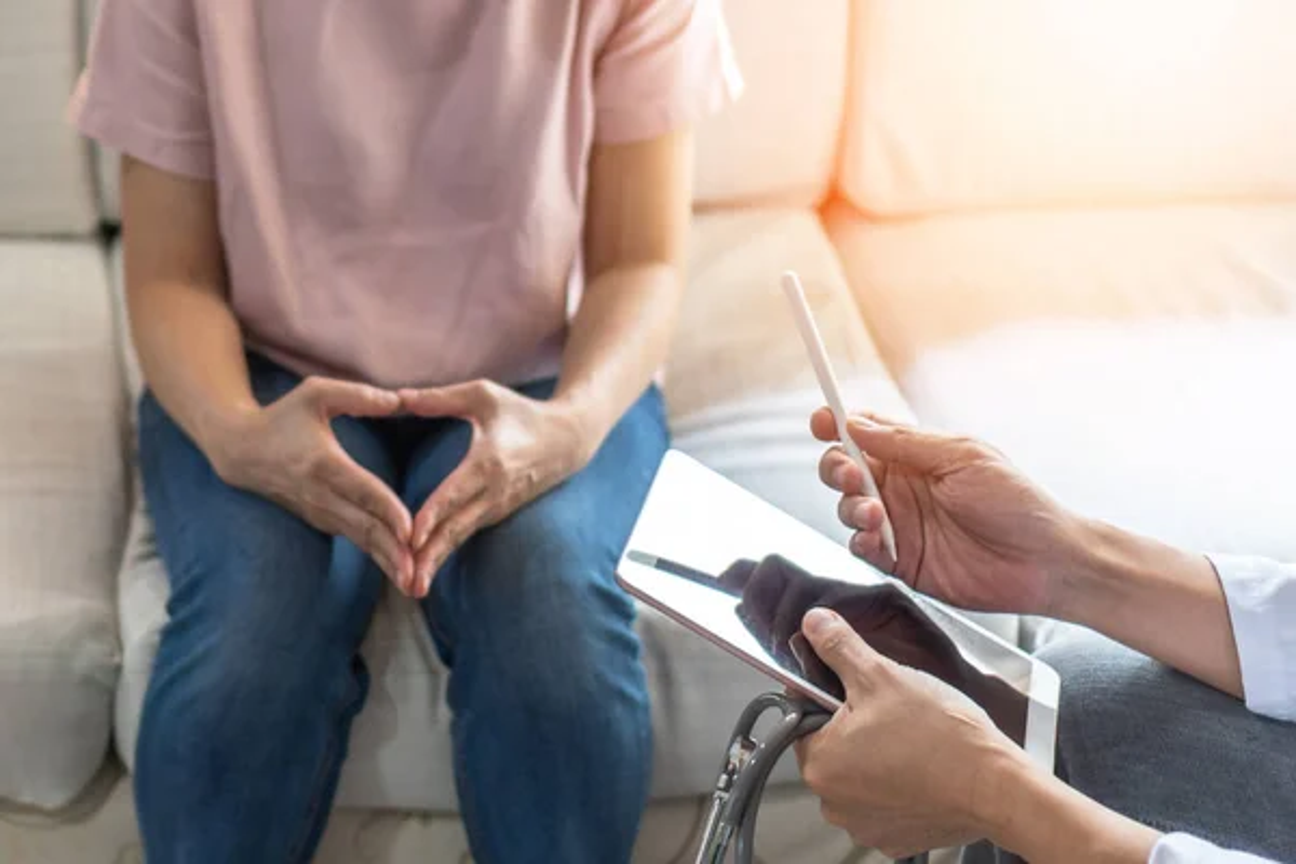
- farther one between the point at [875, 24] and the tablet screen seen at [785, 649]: point at [875, 24]
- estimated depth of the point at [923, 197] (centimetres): 162
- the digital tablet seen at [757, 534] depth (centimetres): 109
